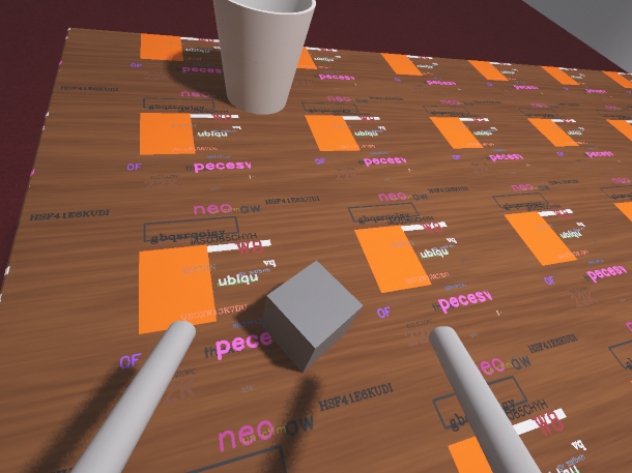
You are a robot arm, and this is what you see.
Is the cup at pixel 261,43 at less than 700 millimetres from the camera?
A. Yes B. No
A

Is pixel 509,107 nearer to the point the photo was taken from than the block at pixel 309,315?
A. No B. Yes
A

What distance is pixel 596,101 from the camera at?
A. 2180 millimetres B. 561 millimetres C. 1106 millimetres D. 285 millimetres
B

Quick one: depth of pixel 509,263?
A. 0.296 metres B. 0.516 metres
A

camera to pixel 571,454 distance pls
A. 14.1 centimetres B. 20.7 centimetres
B

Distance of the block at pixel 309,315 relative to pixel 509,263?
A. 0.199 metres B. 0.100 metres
A

